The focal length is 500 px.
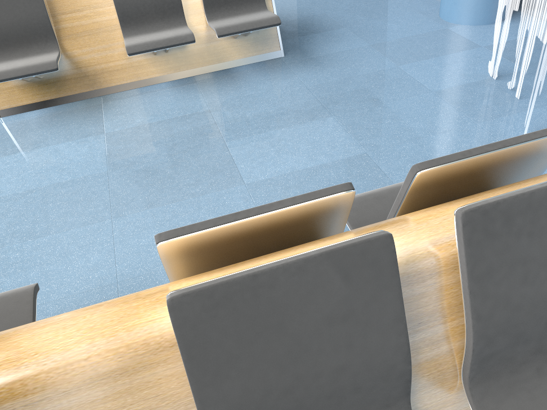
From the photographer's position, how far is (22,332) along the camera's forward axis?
3.55ft

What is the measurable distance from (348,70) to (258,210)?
2.92m

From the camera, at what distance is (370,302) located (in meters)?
1.09

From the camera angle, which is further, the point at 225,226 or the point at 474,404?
the point at 474,404

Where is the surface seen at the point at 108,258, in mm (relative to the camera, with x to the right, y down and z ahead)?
(-798, 258, 2411)

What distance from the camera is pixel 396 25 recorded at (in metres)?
4.47

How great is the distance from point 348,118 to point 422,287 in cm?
219

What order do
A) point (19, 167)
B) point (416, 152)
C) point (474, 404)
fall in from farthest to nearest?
point (19, 167)
point (416, 152)
point (474, 404)

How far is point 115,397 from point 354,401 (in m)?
0.53

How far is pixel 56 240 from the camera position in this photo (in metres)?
2.55

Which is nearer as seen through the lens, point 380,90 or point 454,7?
point 380,90

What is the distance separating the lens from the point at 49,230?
8.61 feet

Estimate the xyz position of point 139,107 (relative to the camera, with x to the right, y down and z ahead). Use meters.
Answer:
(-0.99, -0.72, 3.67)

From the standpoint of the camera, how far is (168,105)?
3646 mm

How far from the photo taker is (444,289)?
3.97 feet

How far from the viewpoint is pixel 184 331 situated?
100cm

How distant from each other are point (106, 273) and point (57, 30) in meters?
2.26

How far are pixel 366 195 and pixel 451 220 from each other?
2.38 ft

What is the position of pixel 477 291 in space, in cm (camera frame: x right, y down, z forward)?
(47, 20, 115)

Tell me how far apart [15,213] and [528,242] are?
2592 mm

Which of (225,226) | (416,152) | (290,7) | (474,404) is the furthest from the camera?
(290,7)

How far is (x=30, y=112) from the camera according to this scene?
149 inches

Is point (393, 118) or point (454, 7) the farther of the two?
point (454, 7)
